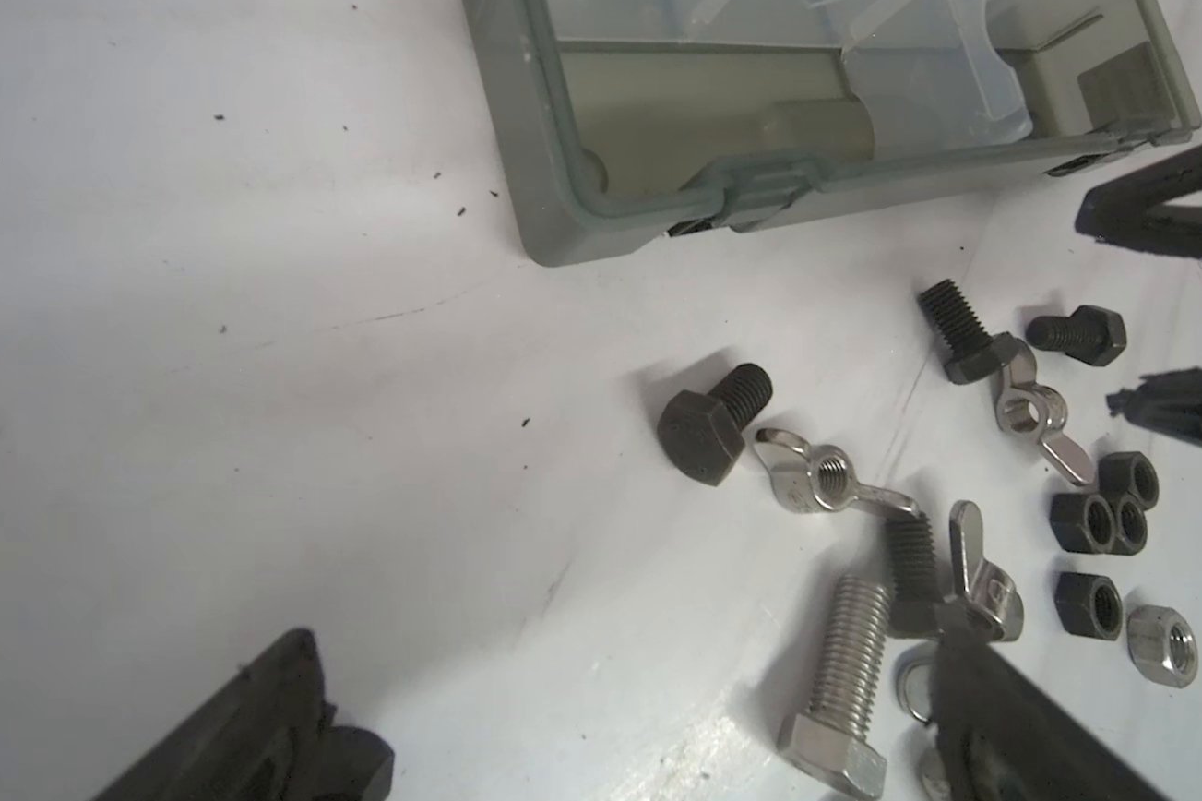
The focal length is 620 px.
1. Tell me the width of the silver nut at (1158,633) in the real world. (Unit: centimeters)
roughly 2.6 cm
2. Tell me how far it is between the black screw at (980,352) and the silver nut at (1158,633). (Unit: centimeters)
About 13.2 cm.
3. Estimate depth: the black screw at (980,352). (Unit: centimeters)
I'd estimate 21.8 cm.
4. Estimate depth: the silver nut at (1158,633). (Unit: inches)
That's 9.4 in.
